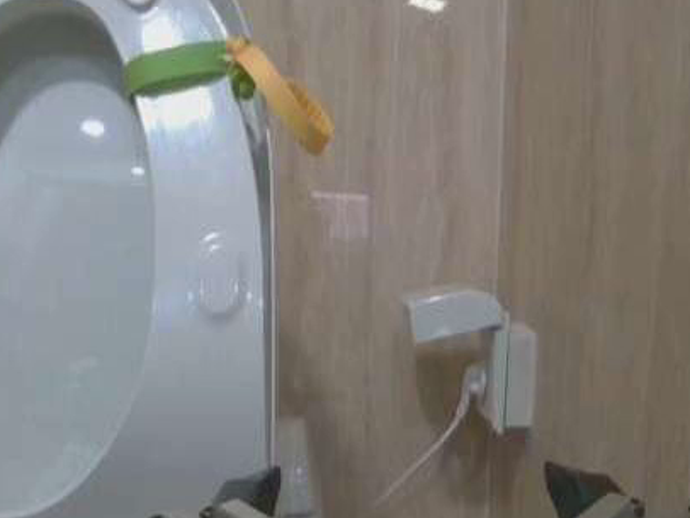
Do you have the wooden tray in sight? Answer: no
depth of the wall socket
Answer "none" if you can't see it. Answer: 0.659 m
Straight-line distance, pixel 566,116 to pixel 597,399? Answer: 0.269 m
In this image, is pixel 621,259 over 0.73 m away from the camera? Answer: no
